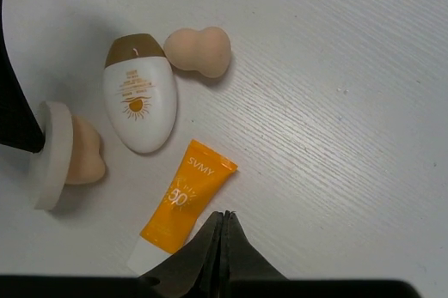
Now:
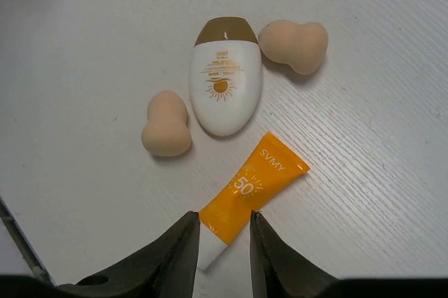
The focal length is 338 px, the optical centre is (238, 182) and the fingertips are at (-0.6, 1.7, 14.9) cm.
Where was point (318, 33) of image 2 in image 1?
[217, 37]
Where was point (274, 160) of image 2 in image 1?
[202, 165]
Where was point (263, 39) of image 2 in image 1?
[168, 51]
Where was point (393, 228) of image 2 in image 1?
[325, 204]
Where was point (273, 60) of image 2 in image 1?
[182, 69]
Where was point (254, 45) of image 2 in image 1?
[161, 58]
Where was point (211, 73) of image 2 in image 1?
[124, 94]
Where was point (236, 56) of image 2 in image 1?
[146, 73]
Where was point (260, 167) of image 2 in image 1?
[190, 176]
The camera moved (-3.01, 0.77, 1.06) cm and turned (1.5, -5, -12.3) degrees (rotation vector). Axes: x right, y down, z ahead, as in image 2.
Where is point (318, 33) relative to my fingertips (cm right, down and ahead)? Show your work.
In image 1: (217, 37)
Lens distortion: small
With the camera's turn undone = (217, 37) rotated by (-1.5, 5, 12.3) degrees = (277, 49)
Shift in x = 277 - 318 = -41 px
Pixels from centre = 277 - 238 = 39 px
Depth = (focal length * move right - pixels from centre * move ahead) / shift = (338 * (-3.01) - 39 * 1.06) / (-41) = (-1017.38 - 41.34) / (-41) = -1058.72 / (-41) = 25.8 cm
Right of the camera = (x - centre x) * depth / focal length = (318 - 238) * 25.8 / 338 = 6.1 cm
Down from the camera = (y - centre y) * depth / focal length = (33 - 182) * 25.8 / 338 = -11.4 cm
Offset = (right, down, depth) - fingertips = (6.1, -11.4, 25.8) - (-0.6, 1.7, 14.9) = (6.7, -13.1, 10.9) cm
Would the fingertips close on that exact spot? no
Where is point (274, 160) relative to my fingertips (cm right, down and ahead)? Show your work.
In image 1: (202, 165)
Lens distortion: small
With the camera's turn undone = (202, 165) rotated by (-1.5, 5, 12.3) degrees = (235, 170)
Shift in x = 235 - 274 = -39 px
Pixels from centre = 235 - 238 = -3 px
Depth = (focal length * move right - pixels from centre * move ahead) / shift = (338 * (-3.01) - (-3) * 1.06) / (-39) = (-1017.38 - (-3.18)) / (-39) = -1014.2 / (-39) = 26.0 cm
Right of the camera = (x - centre x) * depth / focal length = (274 - 238) * 26.0 / 338 = 2.8 cm
Down from the camera = (y - centre y) * depth / focal length = (160 - 182) * 26.0 / 338 = -1.7 cm
Offset = (right, down, depth) - fingertips = (2.8, -1.7, 26.0) - (-0.6, 1.7, 14.9) = (3.4, -3.4, 11.1) cm
Would the fingertips close on that exact spot? no
